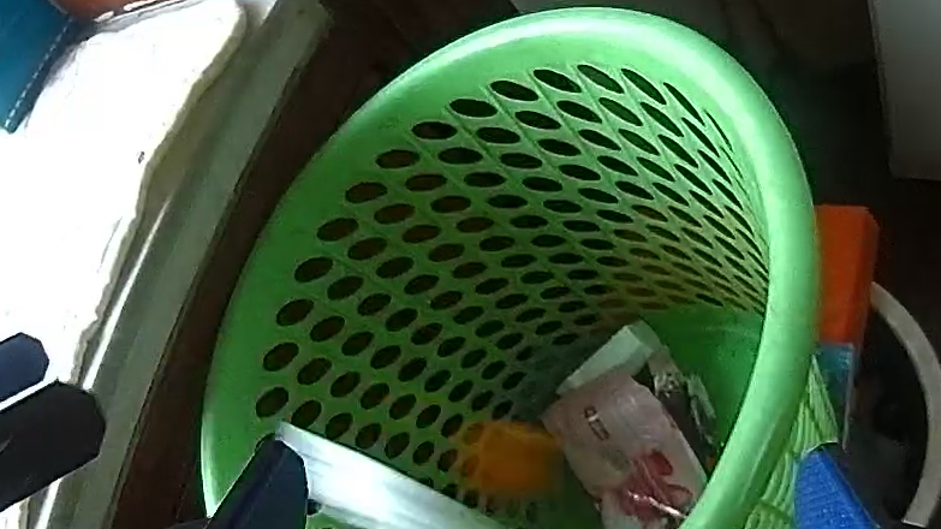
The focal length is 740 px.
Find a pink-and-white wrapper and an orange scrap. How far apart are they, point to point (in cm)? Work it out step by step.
Pink-and-white wrapper: pixel (630, 443), depth ≈ 41.7 cm
Orange scrap: pixel (504, 455), depth ≈ 42.0 cm
Difference across the image ≈ 7.3 cm
Depth difference = 42.0 − 41.7 = 0.3 cm
Total distance = √(difference across the image² + depth difference²) = √(7.3² + 0.3²) = 7.3 cm
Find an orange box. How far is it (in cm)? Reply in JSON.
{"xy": [846, 250], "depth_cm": 44.9}
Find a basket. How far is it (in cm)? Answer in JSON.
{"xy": [498, 250], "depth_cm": 41.2}
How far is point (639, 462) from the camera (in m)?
0.410
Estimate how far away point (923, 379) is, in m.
0.425
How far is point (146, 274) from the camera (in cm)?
29.7
